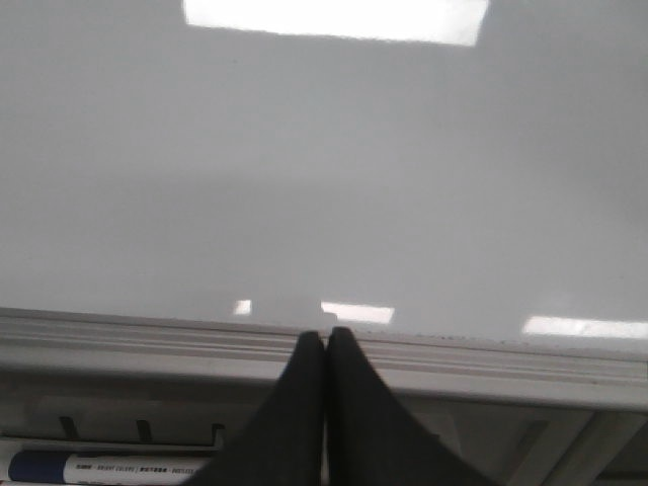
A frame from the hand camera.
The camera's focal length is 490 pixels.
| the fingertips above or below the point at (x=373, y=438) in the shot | above |
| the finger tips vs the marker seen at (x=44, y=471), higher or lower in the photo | higher |
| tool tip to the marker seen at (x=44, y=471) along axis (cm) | 9.6 |
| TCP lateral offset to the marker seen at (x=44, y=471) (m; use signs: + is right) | -0.142 |
